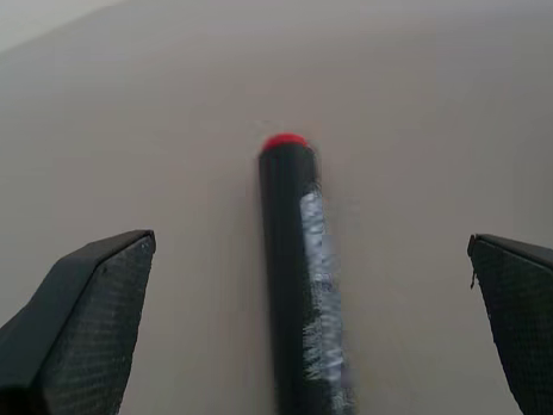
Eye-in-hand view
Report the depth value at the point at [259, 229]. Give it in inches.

5.8 inches.

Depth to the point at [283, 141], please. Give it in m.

0.154 meters.

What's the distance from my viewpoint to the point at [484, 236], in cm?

9.5 centimeters.

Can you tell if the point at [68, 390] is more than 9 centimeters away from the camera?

No.

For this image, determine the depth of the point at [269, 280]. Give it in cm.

12.8 centimeters.

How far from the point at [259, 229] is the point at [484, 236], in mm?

70 millimeters.

